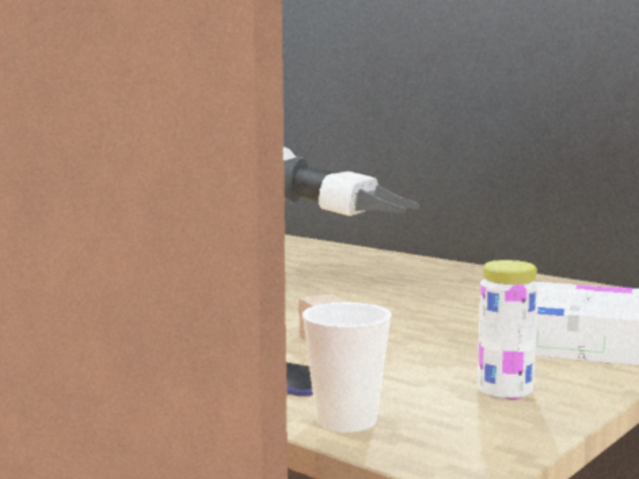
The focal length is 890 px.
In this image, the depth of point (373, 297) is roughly 137 cm.
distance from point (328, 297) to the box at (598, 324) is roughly 34 cm
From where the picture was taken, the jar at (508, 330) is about 92 cm away.
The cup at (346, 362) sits 84 cm from the camera.
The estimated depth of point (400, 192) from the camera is 169 cm.
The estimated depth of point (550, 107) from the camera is 147 cm.
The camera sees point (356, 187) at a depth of 139 cm.
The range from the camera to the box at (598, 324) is 105 cm.
